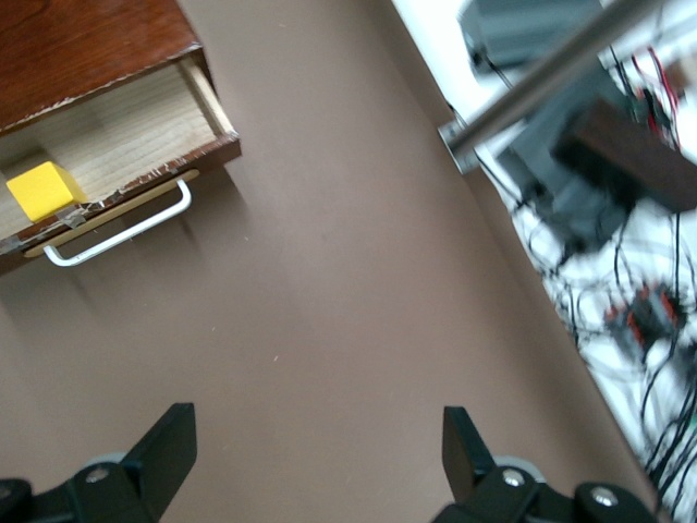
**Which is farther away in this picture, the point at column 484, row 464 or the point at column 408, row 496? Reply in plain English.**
For the point at column 484, row 464 versus the point at column 408, row 496, the deeper object is the point at column 408, row 496.

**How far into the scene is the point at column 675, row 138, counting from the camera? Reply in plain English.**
Relative to the camera, the point at column 675, row 138 sits at a depth of 25.9 in.

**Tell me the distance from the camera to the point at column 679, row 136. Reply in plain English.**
From the viewpoint of this photo, the point at column 679, row 136 is 26.0 in away.

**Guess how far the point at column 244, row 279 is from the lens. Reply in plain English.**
The scene depth at the point at column 244, row 279 is 25.4 in.

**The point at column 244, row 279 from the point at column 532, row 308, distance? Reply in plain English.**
The point at column 532, row 308 lies at a distance from the point at column 244, row 279 of about 19.1 in.

